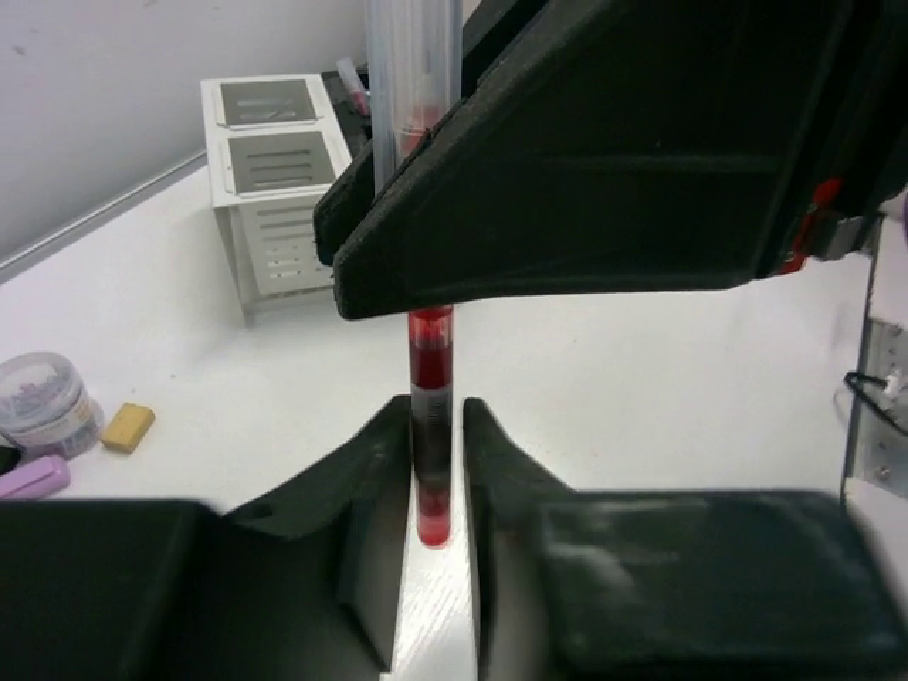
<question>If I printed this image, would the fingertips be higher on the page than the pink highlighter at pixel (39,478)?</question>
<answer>Yes.</answer>
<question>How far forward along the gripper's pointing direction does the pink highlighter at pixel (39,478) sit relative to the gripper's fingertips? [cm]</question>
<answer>Roughly 8.2 centimeters ahead of the tips.</answer>
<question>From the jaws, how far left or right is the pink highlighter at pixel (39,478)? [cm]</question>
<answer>27.4 centimeters left.</answer>
